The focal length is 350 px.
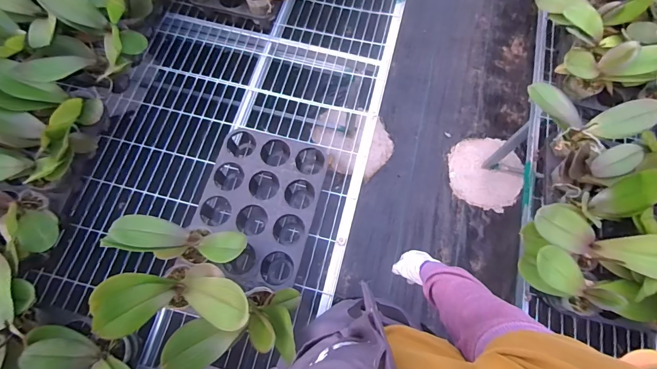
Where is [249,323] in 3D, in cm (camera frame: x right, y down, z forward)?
(-15.9, 28.1, 71.1)

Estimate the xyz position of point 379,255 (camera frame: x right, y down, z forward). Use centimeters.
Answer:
(21.0, 29.7, 146.4)

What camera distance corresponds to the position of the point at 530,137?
1.032m

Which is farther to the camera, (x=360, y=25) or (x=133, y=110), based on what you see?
(x=360, y=25)

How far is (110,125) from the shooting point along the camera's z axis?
1002 millimetres

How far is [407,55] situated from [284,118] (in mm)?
999

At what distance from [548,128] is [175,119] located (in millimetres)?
1108

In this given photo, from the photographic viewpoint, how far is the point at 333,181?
99.1 cm

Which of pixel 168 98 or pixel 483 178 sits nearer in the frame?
pixel 168 98

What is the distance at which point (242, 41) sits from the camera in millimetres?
1137

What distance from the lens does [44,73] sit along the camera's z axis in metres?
0.872

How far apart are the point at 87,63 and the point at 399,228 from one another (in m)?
1.214

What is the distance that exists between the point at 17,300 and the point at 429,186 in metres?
1.378

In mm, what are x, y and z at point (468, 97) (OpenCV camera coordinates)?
(679, -422, 1711)

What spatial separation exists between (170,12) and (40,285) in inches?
35.42

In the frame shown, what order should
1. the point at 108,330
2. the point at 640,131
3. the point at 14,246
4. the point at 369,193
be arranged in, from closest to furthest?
the point at 108,330
the point at 14,246
the point at 640,131
the point at 369,193

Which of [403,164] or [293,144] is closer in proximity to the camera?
[293,144]

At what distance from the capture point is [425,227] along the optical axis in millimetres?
1495

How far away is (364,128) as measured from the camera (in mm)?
1032

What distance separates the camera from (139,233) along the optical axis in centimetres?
75.4

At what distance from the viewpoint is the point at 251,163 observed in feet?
3.035

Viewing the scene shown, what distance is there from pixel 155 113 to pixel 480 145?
1.353 m

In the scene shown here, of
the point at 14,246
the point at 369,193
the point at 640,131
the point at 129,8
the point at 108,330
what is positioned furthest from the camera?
the point at 369,193
